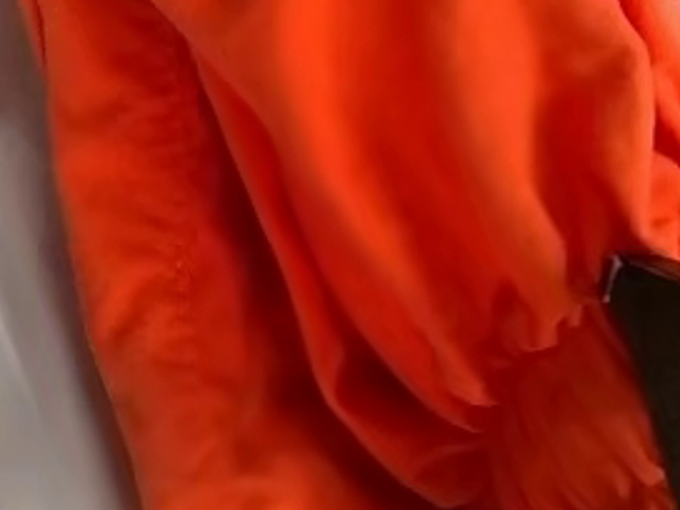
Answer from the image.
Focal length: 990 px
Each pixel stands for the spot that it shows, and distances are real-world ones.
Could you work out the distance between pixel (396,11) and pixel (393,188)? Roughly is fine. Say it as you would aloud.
two centimetres
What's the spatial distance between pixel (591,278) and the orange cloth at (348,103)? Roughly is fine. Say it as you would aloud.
three centimetres
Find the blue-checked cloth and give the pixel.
no blue-checked cloth in view
